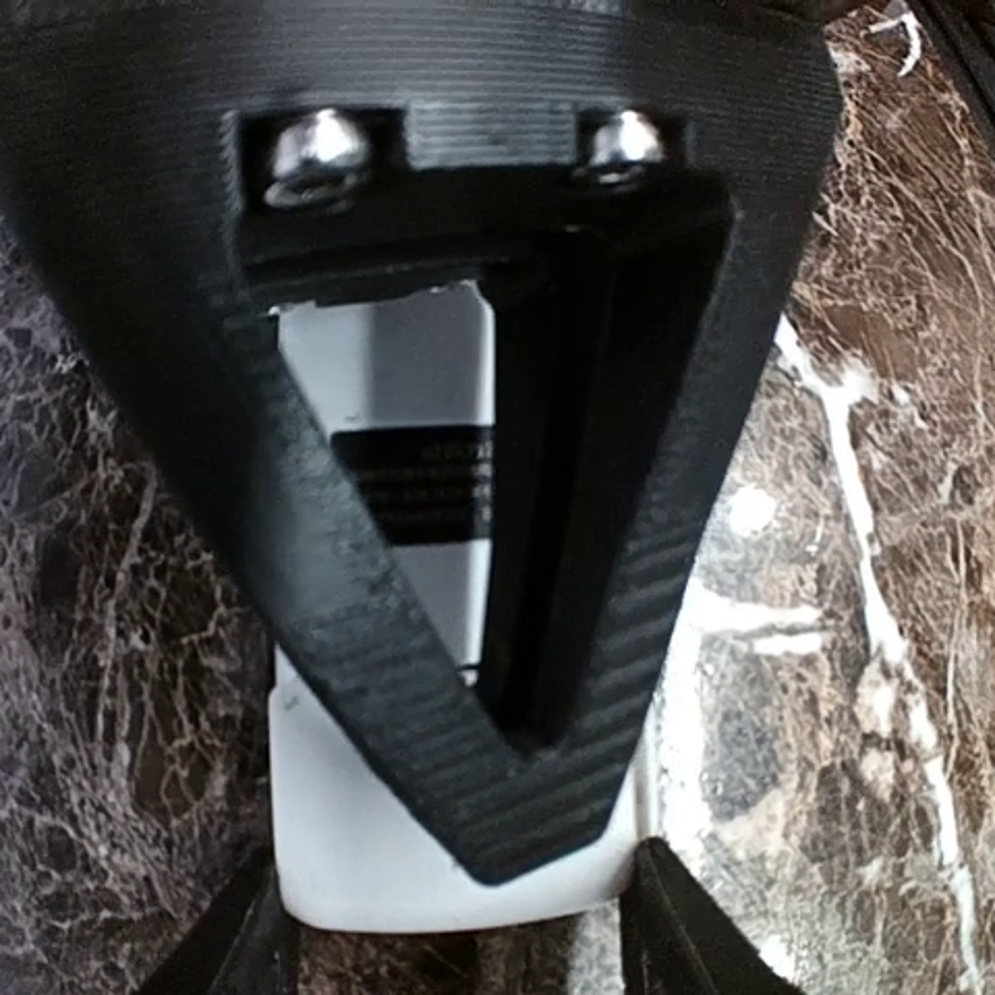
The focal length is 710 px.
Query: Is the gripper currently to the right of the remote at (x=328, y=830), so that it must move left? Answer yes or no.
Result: yes
